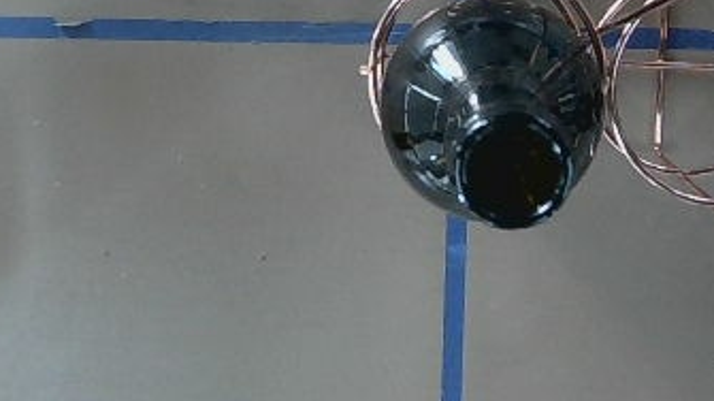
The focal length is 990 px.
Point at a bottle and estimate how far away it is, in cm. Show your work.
Pixel: (506, 65)
Edges: (387, 71), (594, 143)
Size in the image = √((594 − 387)² + (143 − 71)²) = 219 px
Physical size ≈ 6.8 cm
Distance from the camera = focal length × physical size ÷ size in the image = 990 × 6.8 ÷ 219 = 30.7 cm
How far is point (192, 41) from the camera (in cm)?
46.3
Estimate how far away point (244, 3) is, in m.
0.461
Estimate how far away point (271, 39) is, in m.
0.463
